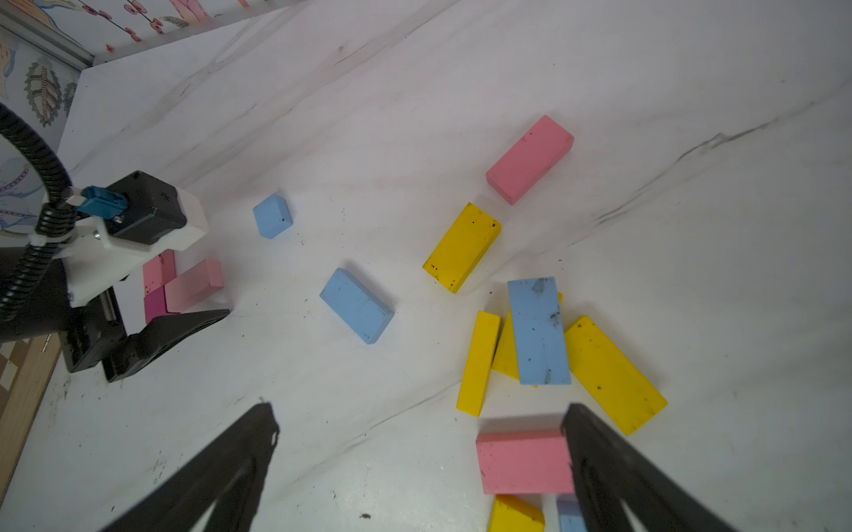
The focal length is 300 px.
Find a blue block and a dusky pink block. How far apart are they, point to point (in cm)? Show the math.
Blue block: at (534, 296), depth ≈ 19.0 cm
Dusky pink block: at (542, 146), depth ≈ 22.2 cm
Offset across the image ≈ 10.2 cm
Depth offset = 22.2 - 19.0 = 3.2 cm
Total distance = √(offset across the image² + depth offset²) = √(10.2² + 3.2²) = 10.7 cm
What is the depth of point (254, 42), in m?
0.37
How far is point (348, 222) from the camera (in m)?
0.28
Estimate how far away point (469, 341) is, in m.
0.23
